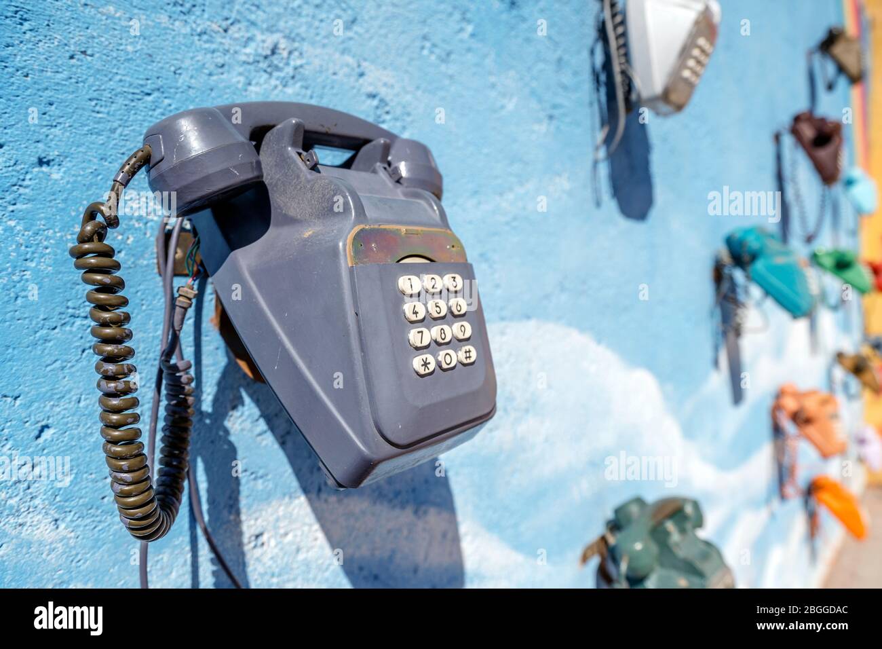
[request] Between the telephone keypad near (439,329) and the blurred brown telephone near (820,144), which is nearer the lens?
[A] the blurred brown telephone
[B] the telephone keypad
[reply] B
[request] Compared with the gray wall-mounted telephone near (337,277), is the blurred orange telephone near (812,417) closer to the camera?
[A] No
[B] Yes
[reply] A
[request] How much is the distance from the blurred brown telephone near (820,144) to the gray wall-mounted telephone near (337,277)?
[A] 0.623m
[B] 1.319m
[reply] B
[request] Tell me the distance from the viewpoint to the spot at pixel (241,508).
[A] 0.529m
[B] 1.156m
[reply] A
